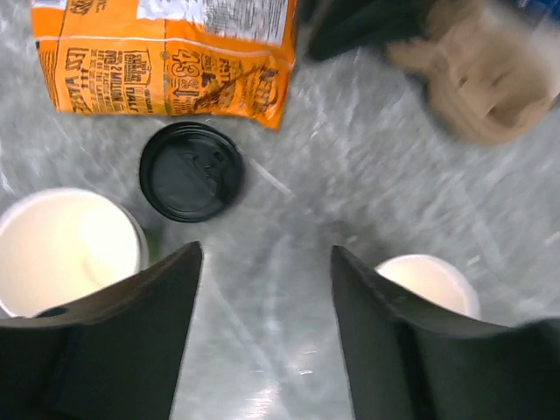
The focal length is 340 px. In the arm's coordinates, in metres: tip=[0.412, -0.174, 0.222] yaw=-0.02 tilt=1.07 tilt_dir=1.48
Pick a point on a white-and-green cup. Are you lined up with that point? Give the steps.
White-and-green cup: at (66, 249)
Spot straight below the gripper: (248, 265)
Error right in the image ≈ -0.120 m
Error up in the image ≈ 0.004 m
Image right, in the arm's axes = (cos(yaw), sin(yaw)) = (cos(-0.02), sin(-0.02)) = (1.000, -0.020)
Image up, in the arm's axes = (-sin(yaw), cos(yaw)) = (0.020, 1.000)
Move = error right * image right + error up * image up = -0.120 * (1.000, -0.020) + 0.004 * (0.020, 1.000) = (-0.120, 0.006) m
New position = tip + move = (0.412, -0.174) + (-0.120, 0.006) = (0.292, -0.168) m
Length of the move = sqrt((-0.120)^2 + 0.006^2) = 0.120 m
Lined up (within 0.02 m)? 0.120 >= 0.02, so no
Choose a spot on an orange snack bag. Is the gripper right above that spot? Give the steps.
Orange snack bag: at (167, 53)
Spot straight below the gripper: (248, 265)
Error right in the image ≈ -0.085 m
Error up in the image ≈ 0.193 m
Image right, in the arm's axes = (cos(yaw), sin(yaw)) = (cos(-0.02), sin(-0.02)) = (1.000, -0.020)
Image up, in the arm's axes = (-sin(yaw), cos(yaw)) = (0.020, 1.000)
Move = error right * image right + error up * image up = -0.085 * (1.000, -0.020) + 0.193 * (0.020, 1.000) = (-0.081, 0.195) m
New position = tip + move = (0.412, -0.174) + (-0.081, 0.195) = (0.331, 0.021) m
Length of the move = sqrt((-0.081)^2 + 0.195^2) = 0.211 m
Lined up (within 0.02 m)? 0.211 >= 0.02, so no
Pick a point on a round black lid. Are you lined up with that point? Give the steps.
Round black lid: at (190, 170)
Spot straight below the gripper: (248, 265)
Error right in the image ≈ -0.059 m
Error up in the image ≈ 0.087 m
Image right, in the arm's axes = (cos(yaw), sin(yaw)) = (cos(-0.02), sin(-0.02)) = (1.000, -0.020)
Image up, in the arm's axes = (-sin(yaw), cos(yaw)) = (0.020, 1.000)
Move = error right * image right + error up * image up = -0.059 * (1.000, -0.020) + 0.087 * (0.020, 1.000) = (-0.057, 0.088) m
New position = tip + move = (0.412, -0.174) + (-0.057, 0.088) = (0.355, -0.086) m
Length of the move = sqrt((-0.057)^2 + 0.088^2) = 0.105 m
Lined up (within 0.02 m)? 0.105 >= 0.02, so no
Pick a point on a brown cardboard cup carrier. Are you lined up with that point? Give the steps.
Brown cardboard cup carrier: at (476, 75)
Spot straight below the gripper: (248, 265)
Error right in the image ≈ 0.243 m
Error up in the image ≈ 0.210 m
Image right, in the arm's axes = (cos(yaw), sin(yaw)) = (cos(-0.02), sin(-0.02)) = (1.000, -0.020)
Image up, in the arm's axes = (-sin(yaw), cos(yaw)) = (0.020, 1.000)
Move = error right * image right + error up * image up = 0.243 * (1.000, -0.020) + 0.210 * (0.020, 1.000) = (0.247, 0.205) m
New position = tip + move = (0.412, -0.174) + (0.247, 0.205) = (0.659, 0.031) m
Length of the move = sqrt(0.247^2 + 0.205^2) = 0.321 m
Lined up (within 0.02 m)? 0.321 >= 0.02, so no
